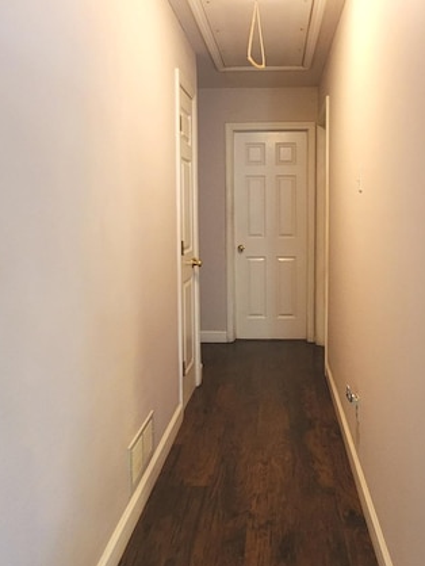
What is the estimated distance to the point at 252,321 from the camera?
4435 mm

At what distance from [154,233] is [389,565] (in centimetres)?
160

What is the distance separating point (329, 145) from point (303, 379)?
172 cm

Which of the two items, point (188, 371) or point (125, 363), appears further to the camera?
point (188, 371)

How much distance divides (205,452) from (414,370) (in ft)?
5.17

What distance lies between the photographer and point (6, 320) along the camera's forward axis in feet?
3.52

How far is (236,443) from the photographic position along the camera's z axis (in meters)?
2.58

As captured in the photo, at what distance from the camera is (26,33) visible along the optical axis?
42.7 inches

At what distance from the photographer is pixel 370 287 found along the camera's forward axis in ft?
5.74

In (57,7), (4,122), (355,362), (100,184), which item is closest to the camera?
(4,122)

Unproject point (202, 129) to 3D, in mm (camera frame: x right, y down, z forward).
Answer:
(-70, -1439, 4127)

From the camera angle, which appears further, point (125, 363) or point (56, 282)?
point (125, 363)

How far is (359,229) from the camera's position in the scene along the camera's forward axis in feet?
6.45

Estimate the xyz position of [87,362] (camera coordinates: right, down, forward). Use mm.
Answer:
(-370, 231, 1493)

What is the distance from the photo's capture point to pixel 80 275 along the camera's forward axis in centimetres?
143

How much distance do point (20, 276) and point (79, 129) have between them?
0.52 meters

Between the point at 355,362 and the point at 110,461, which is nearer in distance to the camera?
the point at 110,461

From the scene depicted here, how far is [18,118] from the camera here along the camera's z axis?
1.07 meters

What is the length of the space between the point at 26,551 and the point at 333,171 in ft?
8.16

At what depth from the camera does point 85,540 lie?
1534 millimetres

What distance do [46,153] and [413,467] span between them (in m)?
1.28

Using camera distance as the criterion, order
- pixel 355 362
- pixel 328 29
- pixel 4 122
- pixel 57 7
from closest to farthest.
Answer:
pixel 4 122 < pixel 57 7 < pixel 355 362 < pixel 328 29

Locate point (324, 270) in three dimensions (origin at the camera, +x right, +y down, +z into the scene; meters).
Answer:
(1.00, -0.13, 3.92)
